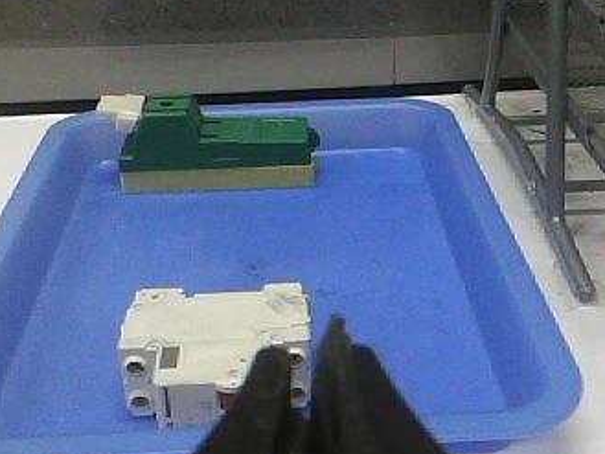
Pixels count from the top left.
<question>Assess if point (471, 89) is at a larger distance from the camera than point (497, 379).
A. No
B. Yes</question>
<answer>B. Yes</answer>
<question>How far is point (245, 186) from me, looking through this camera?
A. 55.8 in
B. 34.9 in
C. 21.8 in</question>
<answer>C. 21.8 in</answer>
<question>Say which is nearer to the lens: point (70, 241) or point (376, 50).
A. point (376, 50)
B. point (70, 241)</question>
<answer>B. point (70, 241)</answer>
